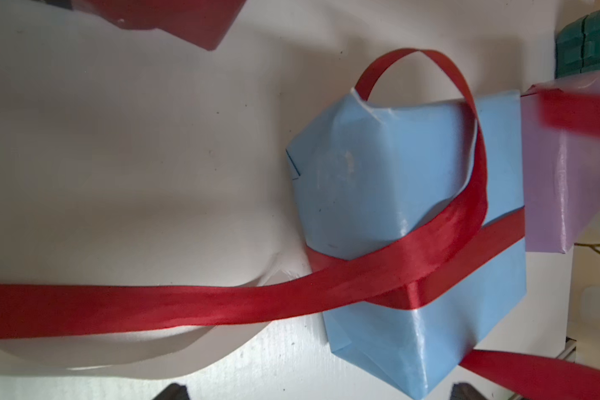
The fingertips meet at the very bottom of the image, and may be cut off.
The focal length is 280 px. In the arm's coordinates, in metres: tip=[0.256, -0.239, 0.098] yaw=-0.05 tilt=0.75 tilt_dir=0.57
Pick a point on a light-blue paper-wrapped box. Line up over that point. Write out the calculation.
Light-blue paper-wrapped box: pixel (412, 195)
Spot straight below the gripper: (235, 327)
Error right in the picture: about 0.051 m
Error up in the picture: about 0.066 m
Picture right, in the arm's axes = (cos(yaw), sin(yaw)) = (cos(-0.05), sin(-0.05)) = (0.999, -0.050)
Picture up, in the arm's axes = (-sin(yaw), cos(yaw)) = (0.050, 0.999)
Move = error right * picture right + error up * picture up = 0.051 * (0.999, -0.050) + 0.066 * (0.050, 0.999) = (0.054, 0.063) m
New position = tip + move = (0.256, -0.239) + (0.054, 0.063) = (0.310, -0.176) m
Distance to move = sqrt(0.054^2 + 0.063^2) = 0.083 m
Lined up before the move (within 0.02 m)? 0.083 >= 0.02, so no
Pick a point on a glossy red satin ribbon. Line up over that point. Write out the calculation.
Glossy red satin ribbon: pixel (407, 266)
Spot straight below the gripper: (235, 327)
Error right in the picture: about 0.051 m
Error up in the picture: about 0.037 m
Picture right, in the arm's axes = (cos(yaw), sin(yaw)) = (cos(-0.05), sin(-0.05)) = (0.999, -0.050)
Picture up, in the arm's axes = (-sin(yaw), cos(yaw)) = (0.050, 0.999)
Move = error right * picture right + error up * picture up = 0.051 * (0.999, -0.050) + 0.037 * (0.050, 0.999) = (0.053, 0.034) m
New position = tip + move = (0.256, -0.239) + (0.053, 0.034) = (0.309, -0.205) m
Distance to move = sqrt(0.053^2 + 0.034^2) = 0.063 m
Lined up before the move (within 0.02 m)? 0.063 >= 0.02, so no
